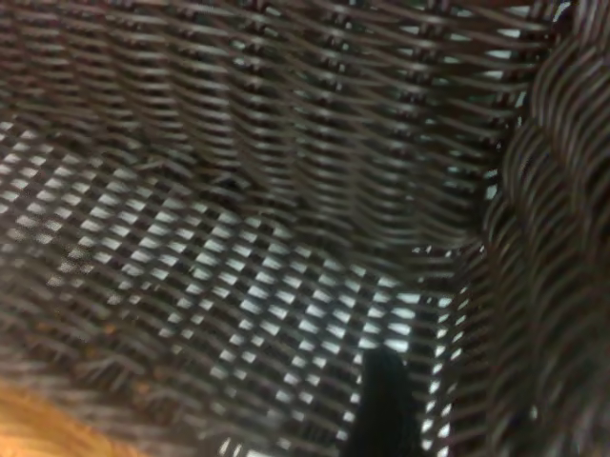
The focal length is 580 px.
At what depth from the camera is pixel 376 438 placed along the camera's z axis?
0.090 metres

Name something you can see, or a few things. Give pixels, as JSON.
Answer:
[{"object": "blurred dark weave", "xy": [287, 191]}]
